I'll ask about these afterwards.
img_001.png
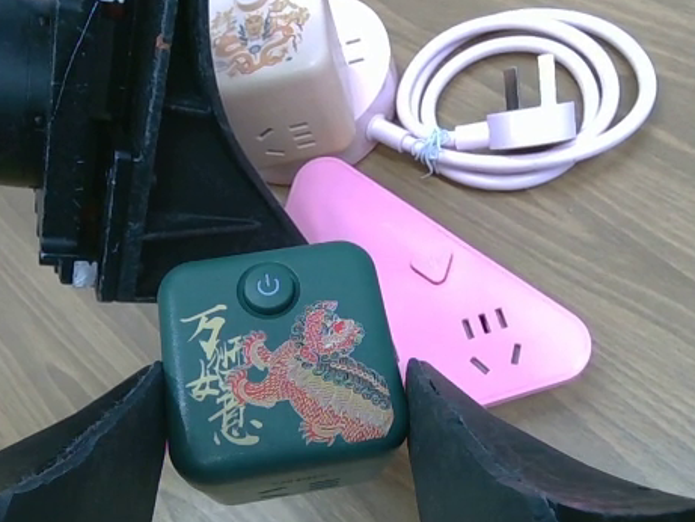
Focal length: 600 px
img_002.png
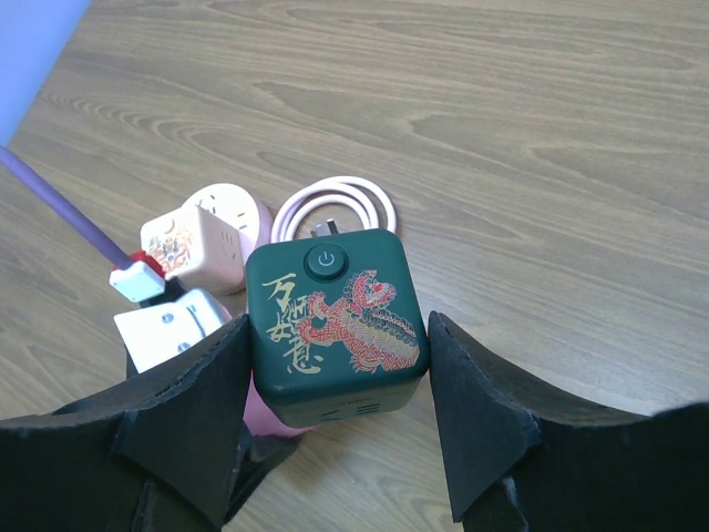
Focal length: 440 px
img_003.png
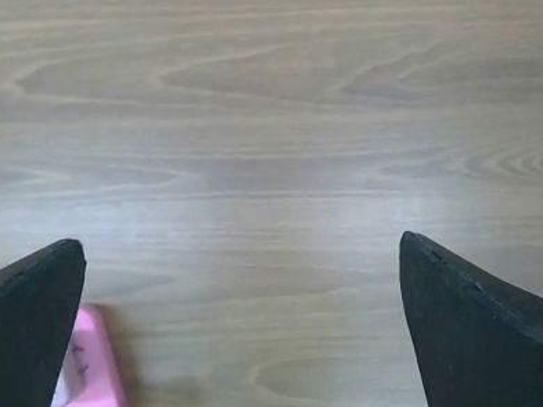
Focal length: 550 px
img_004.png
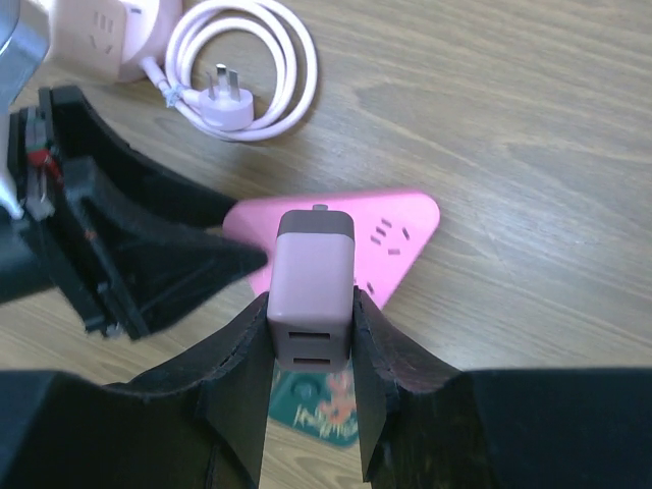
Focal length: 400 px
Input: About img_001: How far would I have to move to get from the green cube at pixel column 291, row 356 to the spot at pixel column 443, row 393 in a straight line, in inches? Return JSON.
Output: {"result_in": 1.5}
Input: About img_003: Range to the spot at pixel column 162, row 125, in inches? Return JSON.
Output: {"result_in": 15.5}
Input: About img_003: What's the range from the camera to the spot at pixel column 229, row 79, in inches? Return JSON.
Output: {"result_in": 15.6}
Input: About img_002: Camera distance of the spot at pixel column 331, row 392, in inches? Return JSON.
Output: {"result_in": 5.3}
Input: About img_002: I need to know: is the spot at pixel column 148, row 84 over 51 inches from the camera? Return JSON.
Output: {"result": false}
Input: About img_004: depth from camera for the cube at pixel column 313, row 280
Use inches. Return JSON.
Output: {"result_in": 4.8}
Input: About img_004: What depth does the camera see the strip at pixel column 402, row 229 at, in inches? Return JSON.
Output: {"result_in": 10.1}
